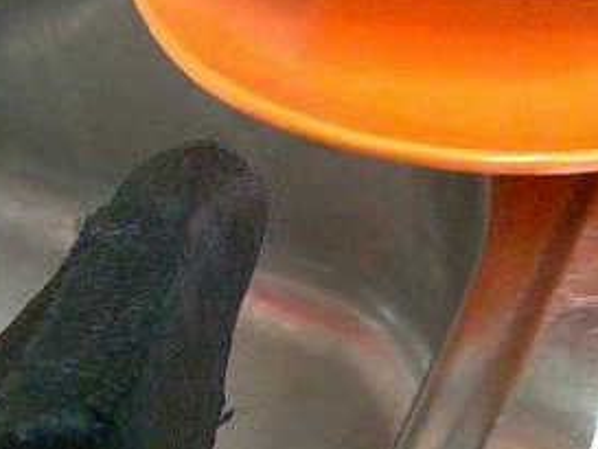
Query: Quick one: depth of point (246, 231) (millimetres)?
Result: 99 millimetres
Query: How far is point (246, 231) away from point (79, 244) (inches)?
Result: 1.0 inches
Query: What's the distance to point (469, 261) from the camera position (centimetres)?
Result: 17.5 centimetres
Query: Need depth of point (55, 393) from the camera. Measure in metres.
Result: 0.064 metres
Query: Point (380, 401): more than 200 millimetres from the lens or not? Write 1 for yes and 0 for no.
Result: 1
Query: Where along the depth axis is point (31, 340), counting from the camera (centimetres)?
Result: 6.9 centimetres
